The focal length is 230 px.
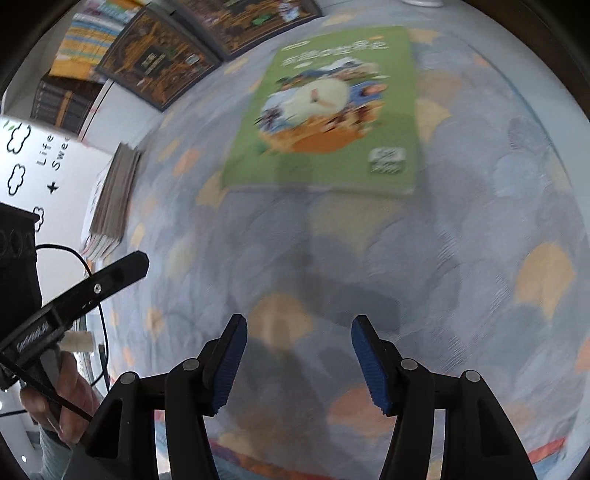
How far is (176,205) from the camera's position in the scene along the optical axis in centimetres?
24.6

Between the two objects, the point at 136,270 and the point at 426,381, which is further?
the point at 136,270

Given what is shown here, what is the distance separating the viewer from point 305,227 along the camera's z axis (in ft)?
0.511

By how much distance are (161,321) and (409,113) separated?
33.0 centimetres

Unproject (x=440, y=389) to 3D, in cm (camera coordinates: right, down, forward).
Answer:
(5.2, 4.7, 6.1)

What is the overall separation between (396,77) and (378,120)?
0.056 metres

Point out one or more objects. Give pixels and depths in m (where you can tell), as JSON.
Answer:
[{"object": "green picture book", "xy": [323, 111], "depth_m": 0.161}, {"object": "black cable", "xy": [105, 334]}, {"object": "white box", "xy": [37, 162]}]

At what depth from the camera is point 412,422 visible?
0.046 m

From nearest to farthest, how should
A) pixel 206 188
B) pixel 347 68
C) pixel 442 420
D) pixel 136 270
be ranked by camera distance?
pixel 442 420
pixel 136 270
pixel 347 68
pixel 206 188

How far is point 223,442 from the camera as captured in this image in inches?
6.79

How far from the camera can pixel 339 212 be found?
0.145 m

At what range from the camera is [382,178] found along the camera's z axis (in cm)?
13.2

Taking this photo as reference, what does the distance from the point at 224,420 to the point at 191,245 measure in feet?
0.599

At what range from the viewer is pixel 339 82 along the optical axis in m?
0.158

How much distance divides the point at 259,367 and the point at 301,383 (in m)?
0.037

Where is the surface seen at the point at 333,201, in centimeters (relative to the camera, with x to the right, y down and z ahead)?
(2.4, -3.9, 14.7)

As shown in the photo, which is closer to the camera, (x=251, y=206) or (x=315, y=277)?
(x=315, y=277)

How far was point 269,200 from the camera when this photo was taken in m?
0.174
